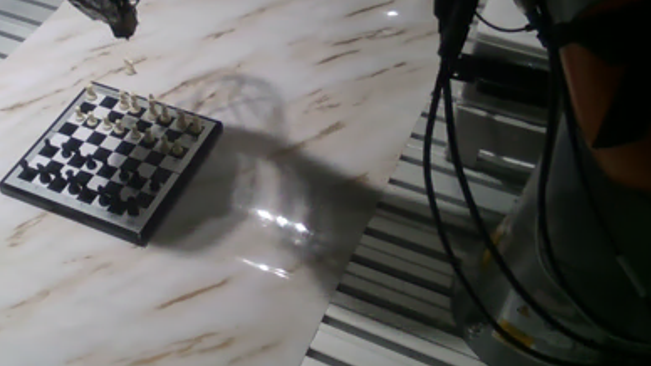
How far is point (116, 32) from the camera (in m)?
0.820
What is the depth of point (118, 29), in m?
0.814
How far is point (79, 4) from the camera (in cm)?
75.0
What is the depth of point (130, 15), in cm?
83.6
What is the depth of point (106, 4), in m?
0.766
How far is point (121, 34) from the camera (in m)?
0.818
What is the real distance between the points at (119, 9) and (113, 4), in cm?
1.1
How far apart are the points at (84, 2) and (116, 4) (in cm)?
5.1
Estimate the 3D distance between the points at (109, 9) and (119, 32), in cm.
4.7
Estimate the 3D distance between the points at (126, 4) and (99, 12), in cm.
5.4
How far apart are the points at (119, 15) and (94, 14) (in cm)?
3.5
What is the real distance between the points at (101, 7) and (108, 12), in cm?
1.4
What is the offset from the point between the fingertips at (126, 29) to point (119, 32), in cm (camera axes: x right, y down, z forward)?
-0.4, 0.8, -2.4
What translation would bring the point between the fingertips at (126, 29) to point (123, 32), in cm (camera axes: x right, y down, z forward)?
-0.1, 0.8, -2.4
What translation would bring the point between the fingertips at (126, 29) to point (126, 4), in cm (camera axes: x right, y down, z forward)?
0.2, -2.4, -1.6
